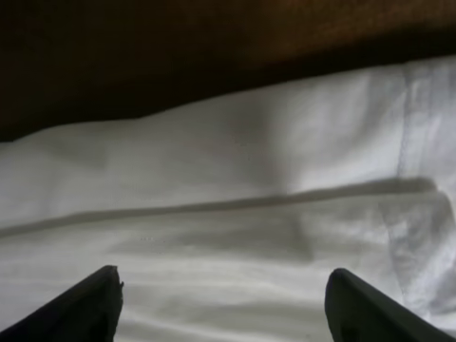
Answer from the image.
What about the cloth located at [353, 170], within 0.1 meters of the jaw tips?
yes
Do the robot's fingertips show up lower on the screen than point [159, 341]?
no
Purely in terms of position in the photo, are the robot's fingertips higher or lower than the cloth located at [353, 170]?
lower
